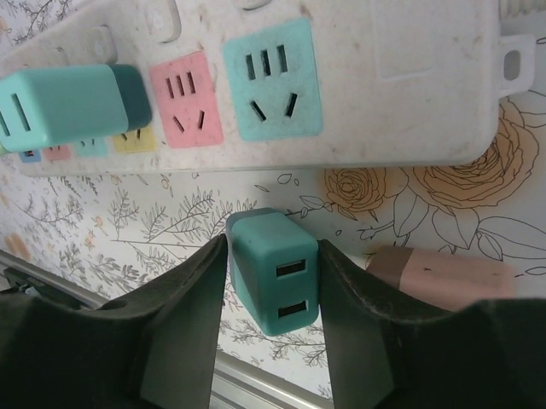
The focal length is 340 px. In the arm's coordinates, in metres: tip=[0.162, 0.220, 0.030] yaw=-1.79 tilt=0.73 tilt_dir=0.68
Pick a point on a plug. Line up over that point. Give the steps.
Plug: at (274, 255)
Spot straight below the gripper: (270, 246)
Offset right in the picture: about 0.015 m
Offset up in the picture: about 0.012 m (measured in the arm's xy plane; from this camera angle, the point appears below the landing spot)
Picture right, in the arm's axes = (cos(yaw), sin(yaw)) = (cos(-1.79), sin(-1.79)) = (-0.217, -0.976)
Picture up, in the arm's axes = (-sin(yaw), cos(yaw)) = (0.976, -0.217)
Move = offset right * picture right + offset up * picture up = 0.015 * (-0.217, -0.976) + 0.012 * (0.976, -0.217) = (0.008, -0.017) m
Target = tip + move = (0.162, 0.220) + (0.008, -0.017) = (0.170, 0.203) m
Length of the move = sqrt(0.008^2 + (-0.017)^2) = 0.019 m
Lined up to begin with (within 0.02 m)? 0.019 < 0.02, so yes
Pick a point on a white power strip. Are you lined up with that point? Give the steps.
White power strip: at (412, 83)
Spot straight below the gripper: (270, 246)
Offset right in the picture: about 0.050 m
Offset up in the picture: about 0.073 m
Picture right, in the arm's axes = (cos(yaw), sin(yaw)) = (cos(-1.79), sin(-1.79)) = (-0.217, -0.976)
Picture up, in the arm's axes = (-sin(yaw), cos(yaw)) = (0.976, -0.217)
Move = offset right * picture right + offset up * picture up = 0.050 * (-0.217, -0.976) + 0.073 * (0.976, -0.217) = (0.060, -0.065) m
Target = tip + move = (0.162, 0.220) + (0.060, -0.065) = (0.222, 0.155) m
Length of the move = sqrt(0.060^2 + (-0.065)^2) = 0.088 m
Lined up (within 0.02 m)? 0.088 >= 0.02, so no
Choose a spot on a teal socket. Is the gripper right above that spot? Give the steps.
Teal socket: at (52, 106)
Spot straight below the gripper: (270, 246)
Offset right in the picture: about -0.054 m
Offset up in the picture: about 0.063 m
Picture right, in the arm's axes = (cos(yaw), sin(yaw)) = (cos(-1.79), sin(-1.79)) = (-0.217, -0.976)
Picture up, in the arm's axes = (-sin(yaw), cos(yaw)) = (0.976, -0.217)
Move = offset right * picture right + offset up * picture up = -0.054 * (-0.217, -0.976) + 0.063 * (0.976, -0.217) = (0.073, 0.039) m
Target = tip + move = (0.162, 0.220) + (0.073, 0.039) = (0.235, 0.259) m
Length of the move = sqrt(0.073^2 + 0.039^2) = 0.083 m
Lined up (within 0.02 m)? 0.083 >= 0.02, so no
